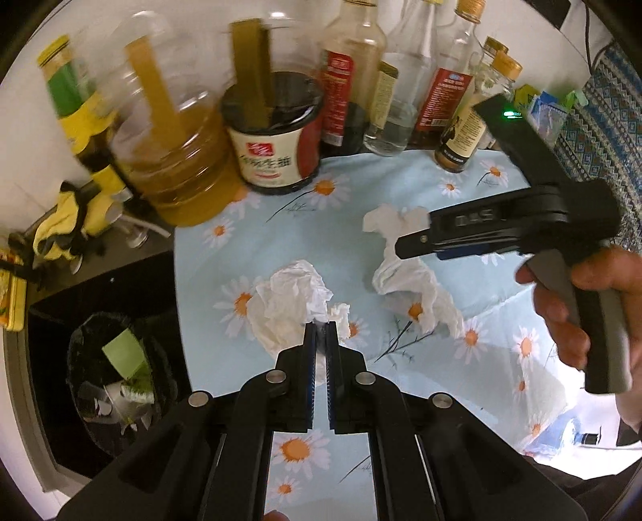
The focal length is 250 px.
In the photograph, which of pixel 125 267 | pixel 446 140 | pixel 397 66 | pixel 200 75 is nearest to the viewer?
pixel 200 75

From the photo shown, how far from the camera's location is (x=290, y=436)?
194 mm

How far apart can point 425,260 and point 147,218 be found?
346 mm

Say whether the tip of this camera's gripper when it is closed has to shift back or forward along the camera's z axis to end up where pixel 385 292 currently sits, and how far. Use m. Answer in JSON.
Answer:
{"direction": "forward", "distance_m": 0.103}

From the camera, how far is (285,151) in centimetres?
21.3

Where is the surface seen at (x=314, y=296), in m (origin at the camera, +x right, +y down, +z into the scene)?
(-0.004, 0.014, 0.124)

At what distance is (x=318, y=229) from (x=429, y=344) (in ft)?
0.56

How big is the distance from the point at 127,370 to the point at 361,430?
386 mm

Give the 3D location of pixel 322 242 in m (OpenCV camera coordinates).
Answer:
(0.000, -0.026, 0.260)

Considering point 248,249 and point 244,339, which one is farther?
point 248,249

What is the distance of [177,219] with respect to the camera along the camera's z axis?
0.24 m

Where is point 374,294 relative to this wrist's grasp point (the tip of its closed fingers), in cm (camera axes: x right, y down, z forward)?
(5.3, -0.7, 11.5)

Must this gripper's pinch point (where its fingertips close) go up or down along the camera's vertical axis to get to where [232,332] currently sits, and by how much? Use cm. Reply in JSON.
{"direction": "down", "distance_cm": 2.8}

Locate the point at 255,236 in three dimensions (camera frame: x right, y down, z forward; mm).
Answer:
(-71, -34, 259)

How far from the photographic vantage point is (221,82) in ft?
0.56

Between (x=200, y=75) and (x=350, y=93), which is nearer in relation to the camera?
(x=200, y=75)

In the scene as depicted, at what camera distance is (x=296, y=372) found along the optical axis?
8.4cm

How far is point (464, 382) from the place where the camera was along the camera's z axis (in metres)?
0.22

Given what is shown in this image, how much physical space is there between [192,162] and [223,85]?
0.271 feet

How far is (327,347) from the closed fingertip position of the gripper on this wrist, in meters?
0.03

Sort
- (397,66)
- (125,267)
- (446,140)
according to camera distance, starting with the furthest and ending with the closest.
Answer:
(446,140)
(125,267)
(397,66)

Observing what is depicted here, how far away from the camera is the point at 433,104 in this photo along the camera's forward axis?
245mm

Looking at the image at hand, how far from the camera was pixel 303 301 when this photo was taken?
124 millimetres

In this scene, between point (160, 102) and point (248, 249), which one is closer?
point (160, 102)

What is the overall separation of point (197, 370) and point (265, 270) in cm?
12.5

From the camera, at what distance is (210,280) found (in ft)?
0.79

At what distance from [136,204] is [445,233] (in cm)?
32.3
